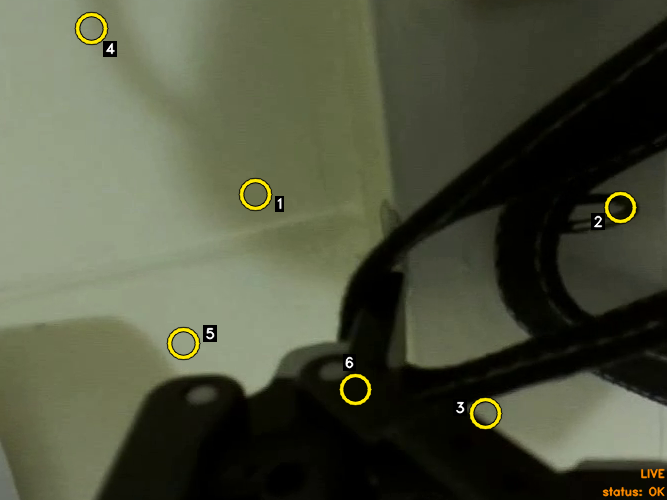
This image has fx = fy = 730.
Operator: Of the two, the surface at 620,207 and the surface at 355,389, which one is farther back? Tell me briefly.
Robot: The surface at 620,207 is the farther one.
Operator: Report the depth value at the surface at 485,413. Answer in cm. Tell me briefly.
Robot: Close to 22.3 cm.
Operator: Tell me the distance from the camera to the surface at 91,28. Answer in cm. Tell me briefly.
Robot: Close to 18.1 cm.
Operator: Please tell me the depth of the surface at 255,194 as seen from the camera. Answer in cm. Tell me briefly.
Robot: I'd say 20.3 cm.
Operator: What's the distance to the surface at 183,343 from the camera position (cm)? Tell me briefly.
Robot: 21.1 cm or so.
